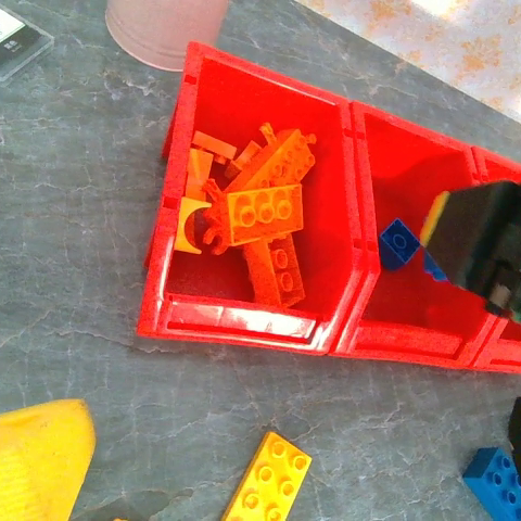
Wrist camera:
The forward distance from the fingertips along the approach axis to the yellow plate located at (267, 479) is 3.9 in.
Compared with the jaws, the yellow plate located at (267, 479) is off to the left.
